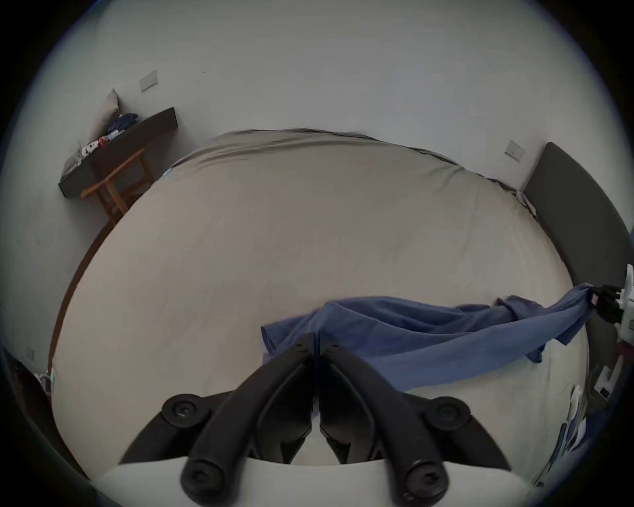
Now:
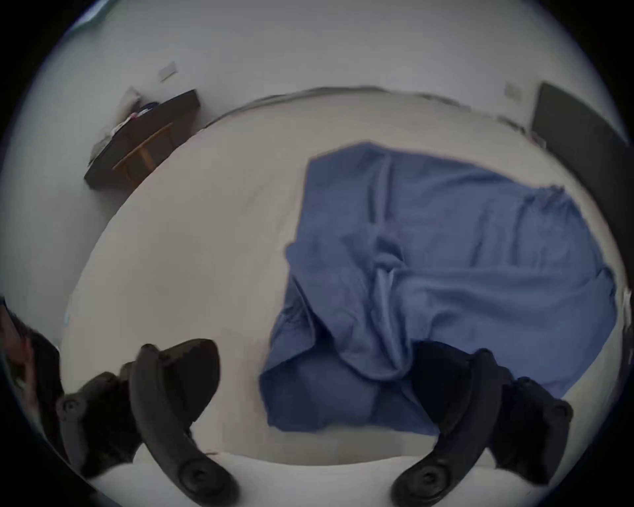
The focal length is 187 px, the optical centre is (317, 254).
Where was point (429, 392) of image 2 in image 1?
on the gripper
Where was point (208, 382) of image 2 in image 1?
on the gripper
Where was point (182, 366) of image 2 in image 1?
on the gripper
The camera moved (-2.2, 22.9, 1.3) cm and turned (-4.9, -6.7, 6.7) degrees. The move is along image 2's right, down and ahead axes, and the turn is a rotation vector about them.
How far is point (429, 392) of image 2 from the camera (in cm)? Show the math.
In image 1: it moves with the camera, so can't triangulate
Depth ≈ 5.9 cm
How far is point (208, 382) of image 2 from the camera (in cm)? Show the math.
In image 1: it moves with the camera, so can't triangulate
Depth ≈ 6.5 cm
